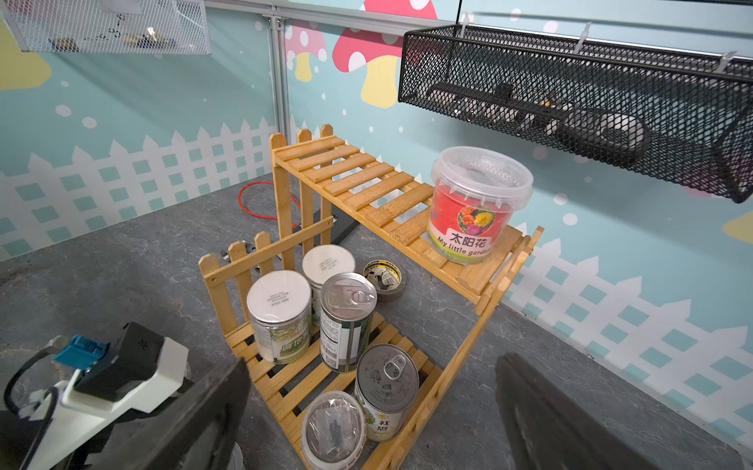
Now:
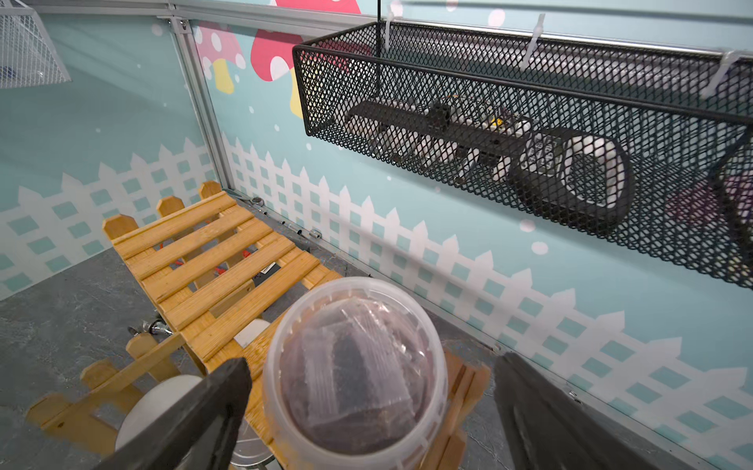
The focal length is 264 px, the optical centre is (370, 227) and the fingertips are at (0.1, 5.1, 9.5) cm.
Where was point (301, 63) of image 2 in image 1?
[407, 44]
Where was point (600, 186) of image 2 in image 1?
[624, 139]
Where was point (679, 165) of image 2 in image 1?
[689, 140]
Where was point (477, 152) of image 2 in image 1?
[532, 117]
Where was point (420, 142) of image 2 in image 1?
[488, 108]
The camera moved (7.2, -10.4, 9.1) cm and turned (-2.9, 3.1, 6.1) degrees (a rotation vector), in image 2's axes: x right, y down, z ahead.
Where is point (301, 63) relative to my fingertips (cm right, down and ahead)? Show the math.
Same point in image 1: (407, 44)
Lens distortion: small
With the camera's turn undone = (407, 44) rotated by (2.9, -3.1, -6.1) degrees = (373, 22)
Disparity in x = 373 - 301 = 72 px
Pixels from centre = 373 - 370 = 3 px
Depth = (focal length * move right - pixels from centre * move ahead) / disparity = (264 * 7.2 - 3 * 9.1) / 72 = (1900.8 - 27.3) / 72 = 1873.5 / 72 = 26.0 cm
Right of the camera ≈ -6.9 cm
Down from the camera ≈ -15.2 cm
From the fingertips = (right, down, depth) - fingertips = (-6.9, -15.2, 26.0) - (0.1, 5.1, 9.5) = (-7.0, -20.3, 16.5) cm
Between the fingers? no
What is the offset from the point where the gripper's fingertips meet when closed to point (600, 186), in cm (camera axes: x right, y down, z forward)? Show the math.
Same point in image 1: (624, 139)
Lens distortion: small
With the camera's turn undone = (624, 139) rotated by (2.9, -3.1, -6.1) degrees = (592, 103)
Disparity in y = 103 - 186 = -83 px
Pixels from centre = 103 - 227 = -124 px
Depth = (focal length * move down - pixels from centre * move ahead) / disparity = (264 * (-10.4) - (-124) * 9.1) / (-83) = (-2745.6 - (-1128.4)) / (-83) = -1617.2 / (-83) = 19.5 cm
Right of the camera = (x - centre x) * depth / focal length = (600 - 370) * 19.5 / 264 = 17.0 cm
Down from the camera = (y - centre y) * depth / focal length = (186 - 227) * 19.5 / 264 = -3.0 cm
From the fingertips = (right, down, depth) - fingertips = (17.0, -3.0, 19.5) - (0.1, 5.1, 9.5) = (16.9, -8.1, 10.0) cm
Between the fingers? no
